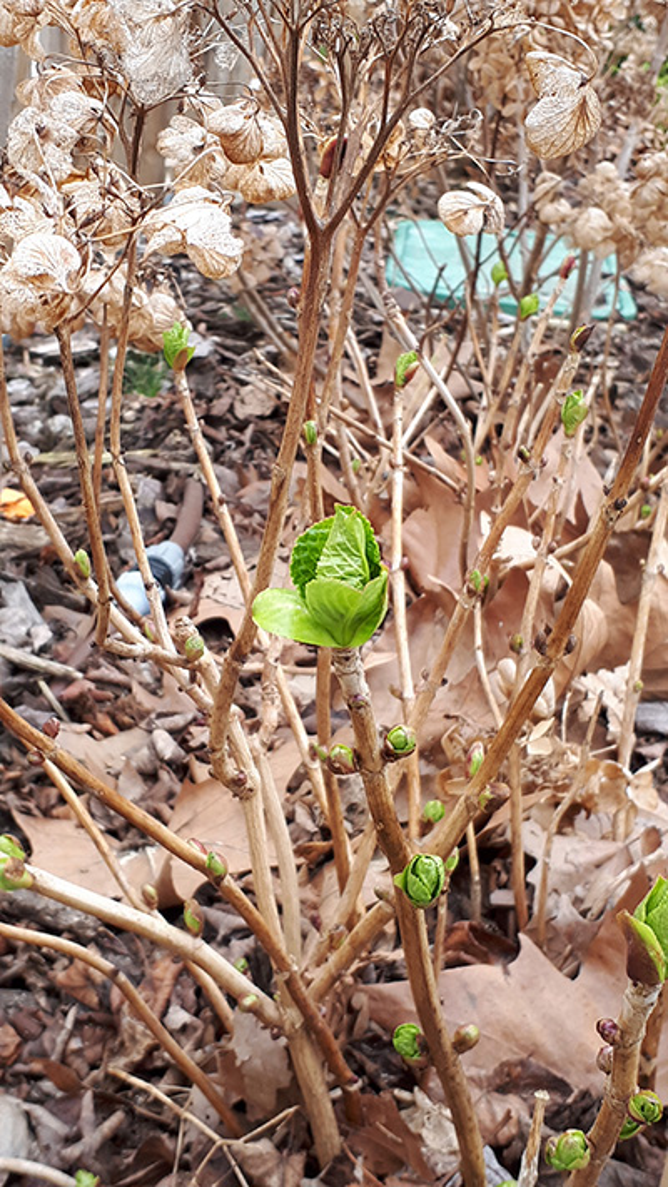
1. The green leaf pair at (x=329, y=586) vs the dry curled leaf at (x=560, y=107), which is nearer the lens?
(A) the green leaf pair (B) the dry curled leaf
(A)
2. Depth of the green leaf at (x=323, y=538) from the viewer?
(A) 40 cm (B) 20 cm
(A)
3. Please estimate how far the dry curled leaf at (x=560, y=107) lies from the teal plastic object at (x=446, y=269).
(A) 129 cm (B) 70 cm (C) 38 cm (D) 20 cm
(A)
4. Would you say the teal plastic object lies more than 400 cm from where the camera is?
(A) Yes (B) No
(B)
5. Do you think the spot at (x=186, y=588) or the pale tan stem at (x=86, y=483) is closer to the camera?
(A) the pale tan stem at (x=86, y=483) (B) the spot at (x=186, y=588)
(A)
6. When you look at this picture and think about how far things are from the camera, which would you say is nearer, the spot at (x=575, y=878) or the spot at (x=32, y=683)?
(A) the spot at (x=32, y=683) (B) the spot at (x=575, y=878)
(B)
